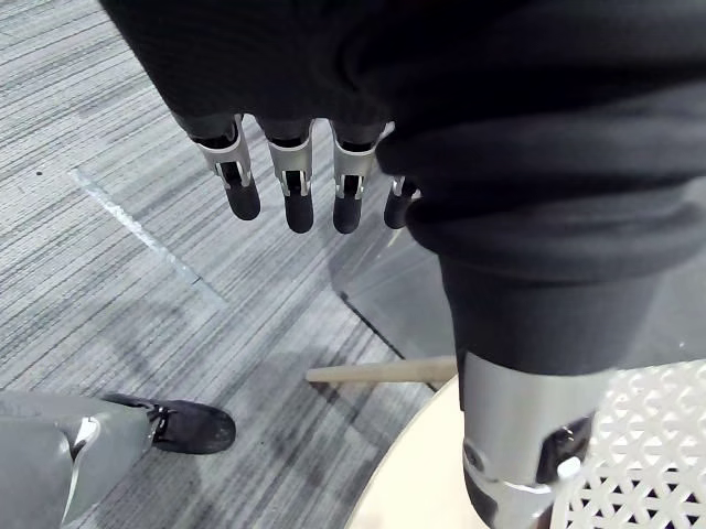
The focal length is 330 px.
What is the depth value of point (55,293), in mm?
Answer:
458 millimeters from the camera.
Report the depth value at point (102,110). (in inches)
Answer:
The depth is 21.6 inches.
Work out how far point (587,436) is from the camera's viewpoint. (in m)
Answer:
That's 0.064 meters.
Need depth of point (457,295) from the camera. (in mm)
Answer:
Around 65 millimeters.
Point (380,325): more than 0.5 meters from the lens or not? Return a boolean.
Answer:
True
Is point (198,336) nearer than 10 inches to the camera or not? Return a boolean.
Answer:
False
